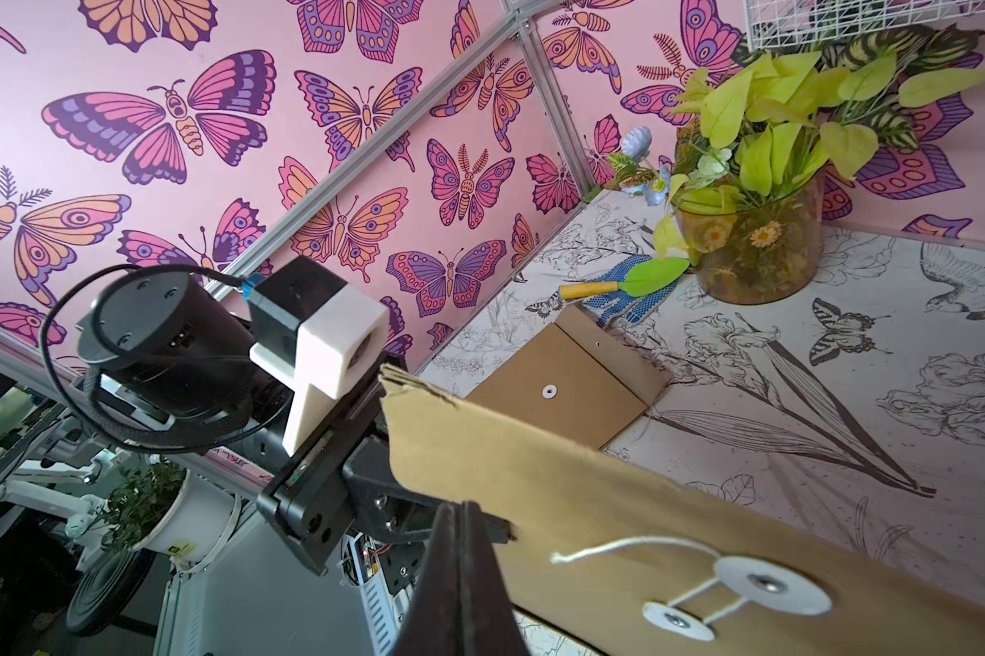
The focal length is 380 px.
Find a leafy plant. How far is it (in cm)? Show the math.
Pixel: (139, 503)
Edges: (112, 492), (162, 517)
Size in pixels = sqrt((162 - 112)^2 + (517 - 492)^2) = 56 px
Physical size ≈ 11.5 cm
Depth = focal length * physical size / size in pixels = 380 * 11.5 / 56 = 78.0 cm
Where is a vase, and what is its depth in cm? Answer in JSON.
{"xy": [753, 249], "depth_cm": 47.9}
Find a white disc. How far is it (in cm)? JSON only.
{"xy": [757, 578], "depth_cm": 10.2}
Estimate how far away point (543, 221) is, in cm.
97.0
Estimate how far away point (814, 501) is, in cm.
37.8
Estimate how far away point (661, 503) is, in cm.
10.3
